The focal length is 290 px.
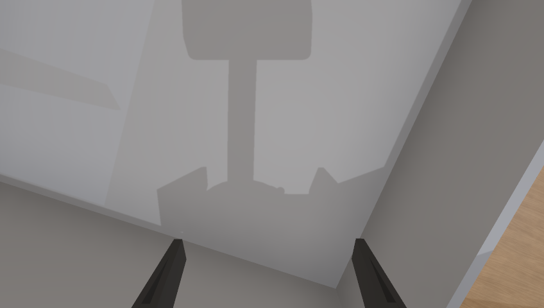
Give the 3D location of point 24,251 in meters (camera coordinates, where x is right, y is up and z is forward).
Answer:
(-0.116, -0.046, 0.135)

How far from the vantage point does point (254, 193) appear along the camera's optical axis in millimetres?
179

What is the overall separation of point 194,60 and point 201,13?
25 mm

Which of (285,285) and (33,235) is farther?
(285,285)

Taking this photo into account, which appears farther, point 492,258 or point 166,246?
point 492,258

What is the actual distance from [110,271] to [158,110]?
8.8 cm

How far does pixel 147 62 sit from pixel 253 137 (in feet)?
0.239

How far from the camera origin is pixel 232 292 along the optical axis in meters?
0.157

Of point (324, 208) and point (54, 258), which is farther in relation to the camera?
point (324, 208)

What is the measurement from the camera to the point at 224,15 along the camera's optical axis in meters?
0.156

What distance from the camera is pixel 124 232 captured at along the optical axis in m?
0.173

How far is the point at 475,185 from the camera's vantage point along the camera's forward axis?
0.110m

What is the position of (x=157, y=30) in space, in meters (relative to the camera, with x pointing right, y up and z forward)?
(-0.063, 0.068, 0.158)

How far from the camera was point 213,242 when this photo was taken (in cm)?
18.7

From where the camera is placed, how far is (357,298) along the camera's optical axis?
0.164 meters

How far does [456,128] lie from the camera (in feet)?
0.432

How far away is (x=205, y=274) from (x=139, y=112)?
10.1 cm
